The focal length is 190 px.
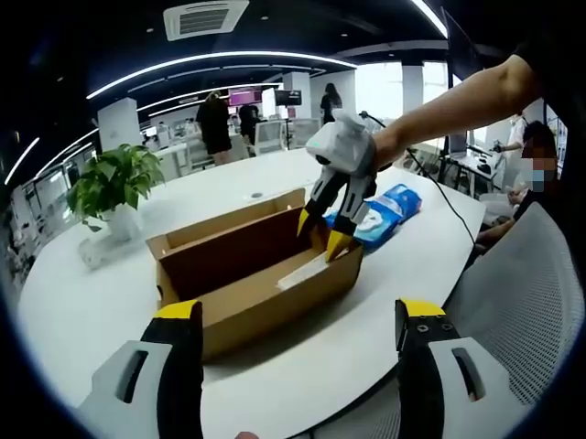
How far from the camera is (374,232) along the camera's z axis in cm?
38.8

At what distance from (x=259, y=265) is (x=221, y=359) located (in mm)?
193

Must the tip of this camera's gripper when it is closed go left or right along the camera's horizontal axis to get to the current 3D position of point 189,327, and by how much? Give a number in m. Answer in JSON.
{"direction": "left", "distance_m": 0.050}

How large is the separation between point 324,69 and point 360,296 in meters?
7.29

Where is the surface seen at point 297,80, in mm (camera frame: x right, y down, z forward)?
(-98, -4931, 5661)

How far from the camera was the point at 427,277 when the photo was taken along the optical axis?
29.7 cm

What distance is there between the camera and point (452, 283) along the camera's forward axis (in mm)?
270

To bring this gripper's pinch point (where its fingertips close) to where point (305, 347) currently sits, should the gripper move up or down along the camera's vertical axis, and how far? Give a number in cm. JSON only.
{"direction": "down", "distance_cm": 12.5}

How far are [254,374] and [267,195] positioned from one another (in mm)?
540

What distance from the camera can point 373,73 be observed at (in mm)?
4226

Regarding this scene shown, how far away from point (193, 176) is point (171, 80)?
16.758 ft

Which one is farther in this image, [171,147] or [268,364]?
[171,147]

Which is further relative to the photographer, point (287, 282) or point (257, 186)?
point (257, 186)

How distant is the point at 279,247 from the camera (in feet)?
1.22

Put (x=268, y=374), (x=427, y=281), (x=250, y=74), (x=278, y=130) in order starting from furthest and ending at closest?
(x=250, y=74), (x=278, y=130), (x=427, y=281), (x=268, y=374)

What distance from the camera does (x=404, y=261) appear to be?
343 mm

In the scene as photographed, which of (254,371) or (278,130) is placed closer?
(254,371)

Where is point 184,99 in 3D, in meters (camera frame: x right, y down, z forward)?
(-3.782, -3.887, 4.622)

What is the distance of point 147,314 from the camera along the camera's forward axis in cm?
24.2

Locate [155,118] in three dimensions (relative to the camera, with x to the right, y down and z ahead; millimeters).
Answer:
(-4621, -3174, 4271)

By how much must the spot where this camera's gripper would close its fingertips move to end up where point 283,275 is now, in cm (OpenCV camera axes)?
(-2.7, 5.3, 20.9)

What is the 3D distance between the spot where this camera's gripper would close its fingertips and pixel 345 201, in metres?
0.16

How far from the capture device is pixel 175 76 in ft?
10.36

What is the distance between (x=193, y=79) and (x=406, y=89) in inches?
234.23

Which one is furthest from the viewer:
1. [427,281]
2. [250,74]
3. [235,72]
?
[250,74]

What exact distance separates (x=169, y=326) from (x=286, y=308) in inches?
6.79

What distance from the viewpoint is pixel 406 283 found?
295 mm
